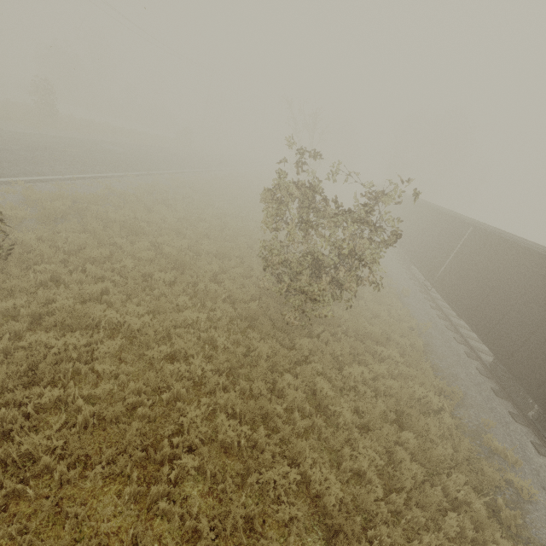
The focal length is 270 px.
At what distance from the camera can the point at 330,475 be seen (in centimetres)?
521

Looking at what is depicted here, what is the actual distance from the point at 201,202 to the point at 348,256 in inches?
502

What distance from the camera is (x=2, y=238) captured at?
687 cm

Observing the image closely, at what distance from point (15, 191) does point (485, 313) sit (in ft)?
63.2

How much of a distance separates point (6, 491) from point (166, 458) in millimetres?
2089

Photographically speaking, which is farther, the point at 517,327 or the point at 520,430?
the point at 517,327

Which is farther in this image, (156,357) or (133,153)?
(133,153)

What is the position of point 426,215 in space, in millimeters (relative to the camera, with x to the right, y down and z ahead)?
(10912, -4103, 19453)

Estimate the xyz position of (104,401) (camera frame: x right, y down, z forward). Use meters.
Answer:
(-3.35, 2.56, 5.43)

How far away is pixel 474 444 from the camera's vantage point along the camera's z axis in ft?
25.2

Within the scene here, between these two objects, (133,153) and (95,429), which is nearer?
(95,429)

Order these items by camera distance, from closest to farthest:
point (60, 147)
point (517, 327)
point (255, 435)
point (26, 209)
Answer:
point (255, 435)
point (517, 327)
point (26, 209)
point (60, 147)

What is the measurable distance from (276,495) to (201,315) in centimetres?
465

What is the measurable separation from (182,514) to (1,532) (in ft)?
7.39

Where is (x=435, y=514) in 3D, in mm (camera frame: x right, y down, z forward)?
(3293, 4883, 5531)

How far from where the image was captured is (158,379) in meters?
5.75

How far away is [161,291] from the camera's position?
8.64 m

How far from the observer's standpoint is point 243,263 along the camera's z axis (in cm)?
1294

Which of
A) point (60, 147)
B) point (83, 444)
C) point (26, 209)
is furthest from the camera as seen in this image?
point (60, 147)

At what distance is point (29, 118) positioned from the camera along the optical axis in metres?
21.6
